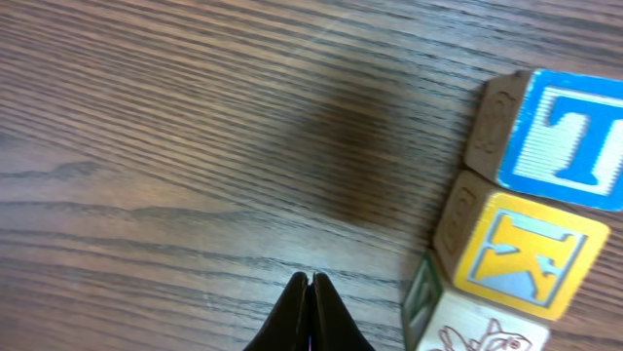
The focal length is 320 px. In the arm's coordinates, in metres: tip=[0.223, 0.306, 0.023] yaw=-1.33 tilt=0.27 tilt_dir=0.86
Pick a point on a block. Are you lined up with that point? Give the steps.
Block: at (546, 142)
Where the gripper would land: (321, 245)
Error right in the picture ≈ 0.059 m
Error up in the picture ≈ 0.045 m
Picture right, in the arm's axes = (cos(yaw), sin(yaw)) = (cos(-1.33), sin(-1.33)) = (0.238, -0.971)
Picture up, in the arm's axes = (-sin(yaw), cos(yaw)) = (0.971, 0.238)
Move = error right * picture right + error up * picture up = 0.059 * (0.238, -0.971) + 0.045 * (0.971, 0.238) = (0.058, -0.047) m
New position = tip + move = (0.223, 0.306) + (0.058, -0.047) = (0.281, 0.259) m
Distance to move = sqrt(0.058^2 + (-0.047)^2) = 0.075 m
Lined up (within 0.02 m)? 0.075 >= 0.02, so no
